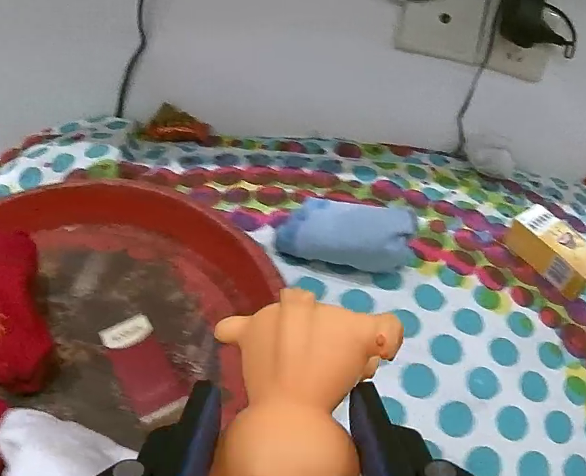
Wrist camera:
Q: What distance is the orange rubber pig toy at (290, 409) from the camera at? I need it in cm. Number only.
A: 9.5
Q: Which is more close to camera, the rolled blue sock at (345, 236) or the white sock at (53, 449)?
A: white sock
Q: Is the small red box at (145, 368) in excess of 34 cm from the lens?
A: Nope.
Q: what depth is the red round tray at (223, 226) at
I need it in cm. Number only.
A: 27.0
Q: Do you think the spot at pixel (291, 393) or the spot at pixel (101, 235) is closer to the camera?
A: spot at pixel (291, 393)
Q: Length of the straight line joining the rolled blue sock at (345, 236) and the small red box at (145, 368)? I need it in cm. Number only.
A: 15.5
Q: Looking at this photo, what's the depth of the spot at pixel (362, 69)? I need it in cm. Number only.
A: 40.1
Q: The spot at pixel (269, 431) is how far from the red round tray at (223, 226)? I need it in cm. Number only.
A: 19.3
